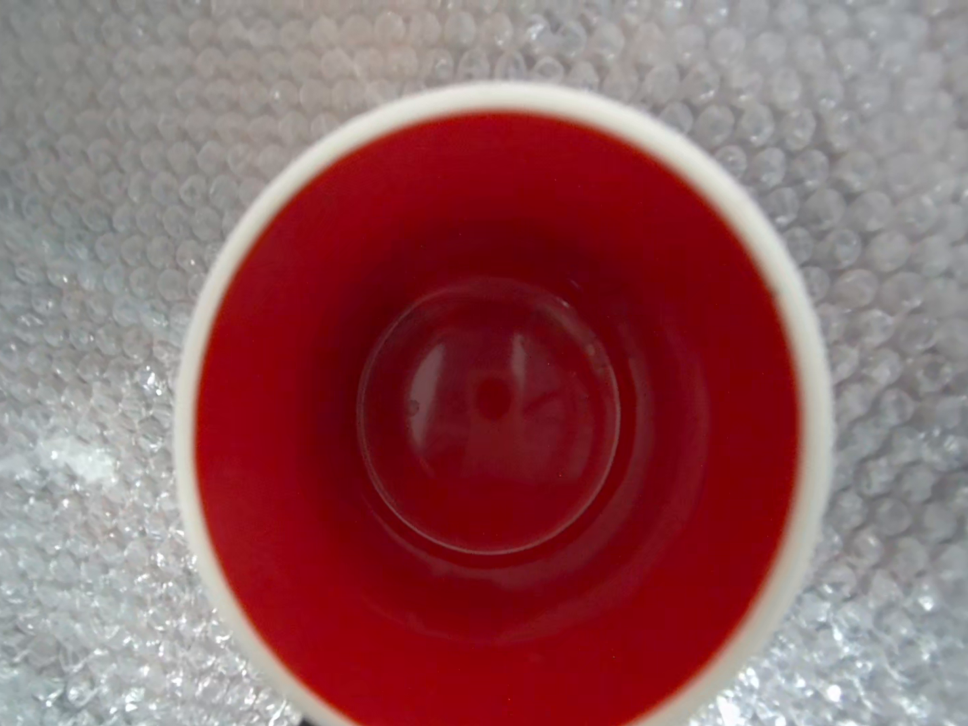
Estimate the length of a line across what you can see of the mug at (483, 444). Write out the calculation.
Real size ≈ 8.6 cm
Endpoints: (175, 429), (829, 461)
Apparent size = √((829 - 175)² + (461 - 429)²) = 655 px
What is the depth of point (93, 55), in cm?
15.1
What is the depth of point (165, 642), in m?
0.16
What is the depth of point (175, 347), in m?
0.15
